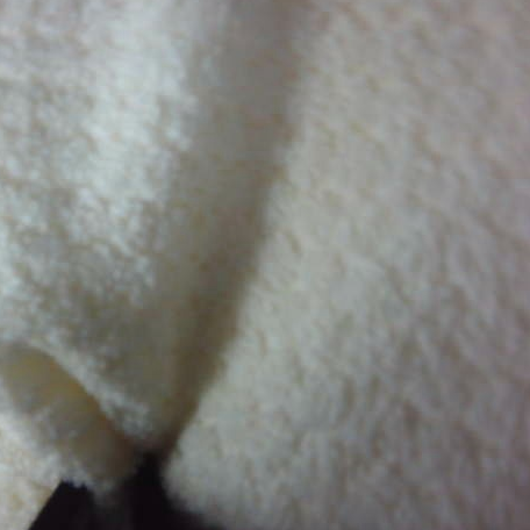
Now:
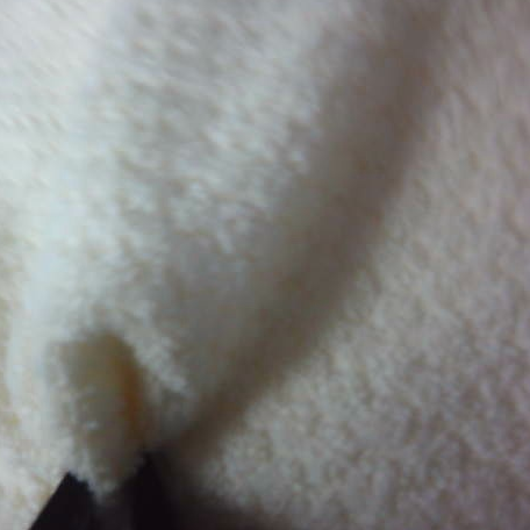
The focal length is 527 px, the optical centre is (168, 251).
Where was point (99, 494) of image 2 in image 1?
moved
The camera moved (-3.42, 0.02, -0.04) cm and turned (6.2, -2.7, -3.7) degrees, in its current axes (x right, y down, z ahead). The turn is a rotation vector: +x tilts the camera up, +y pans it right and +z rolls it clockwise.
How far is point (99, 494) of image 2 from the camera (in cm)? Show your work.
Same point in image 1: it moved, so can't triangulate
Depth by eye ≈ 8.9 cm
